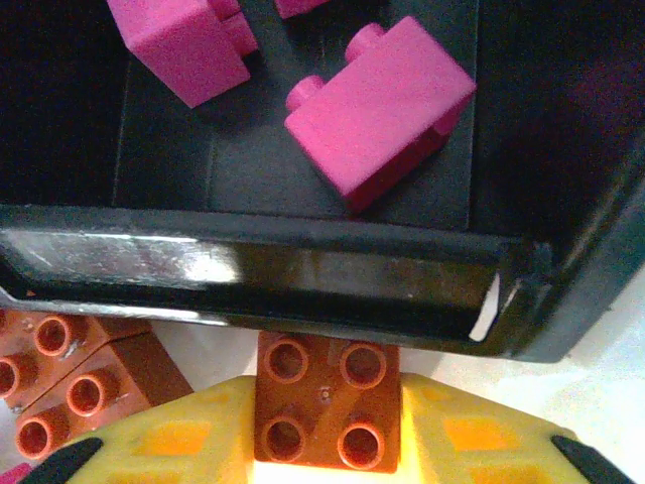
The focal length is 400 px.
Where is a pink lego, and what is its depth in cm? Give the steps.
Pixel: (368, 125)
Endpoints: (312, 160), (445, 52)
Span in pixels = sqrt((445 - 312)^2 + (160 - 52)^2) = 171 px
Real span: about 3.2 cm
Distance = focal length * real span / span in pixels = 400 * 3.2 / 171 = 7.5 cm
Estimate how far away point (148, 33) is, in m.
0.08
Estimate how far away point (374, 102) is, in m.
0.07
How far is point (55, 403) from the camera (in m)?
0.09
